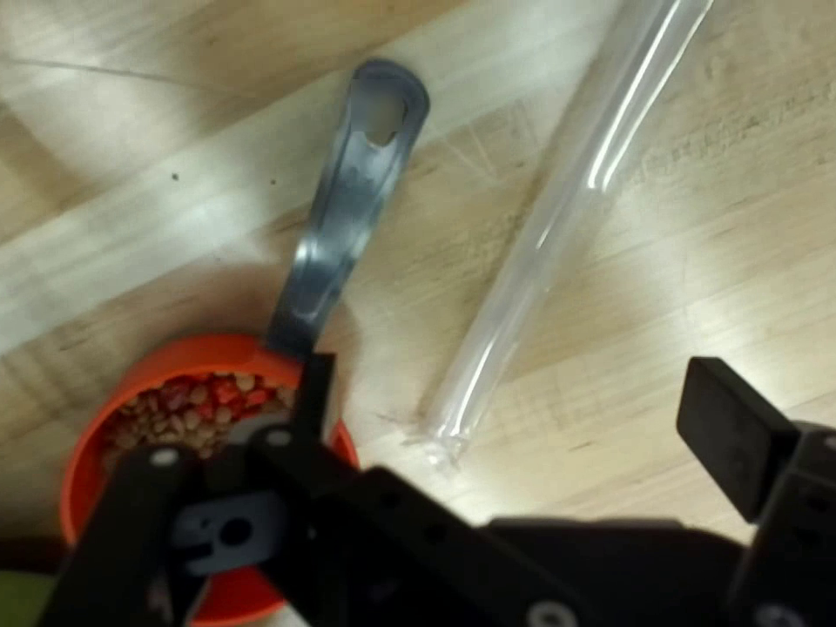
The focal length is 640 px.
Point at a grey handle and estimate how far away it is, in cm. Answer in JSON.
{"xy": [351, 209], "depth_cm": 16.7}
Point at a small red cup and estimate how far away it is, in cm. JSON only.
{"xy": [203, 348], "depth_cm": 17.7}
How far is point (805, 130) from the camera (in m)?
0.173
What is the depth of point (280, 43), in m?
0.156
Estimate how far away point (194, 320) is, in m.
0.187
